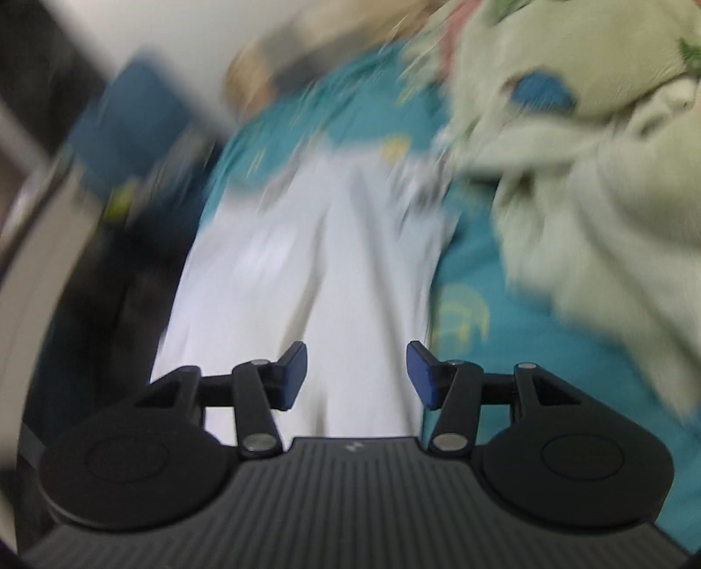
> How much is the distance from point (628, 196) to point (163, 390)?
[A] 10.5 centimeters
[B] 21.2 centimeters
B
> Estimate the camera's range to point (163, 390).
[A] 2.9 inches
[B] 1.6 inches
A
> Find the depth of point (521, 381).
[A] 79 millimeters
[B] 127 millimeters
A
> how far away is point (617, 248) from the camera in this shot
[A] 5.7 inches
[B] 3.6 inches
A
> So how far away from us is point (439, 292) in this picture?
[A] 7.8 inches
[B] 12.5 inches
B
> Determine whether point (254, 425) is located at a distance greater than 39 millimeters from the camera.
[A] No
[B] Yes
B
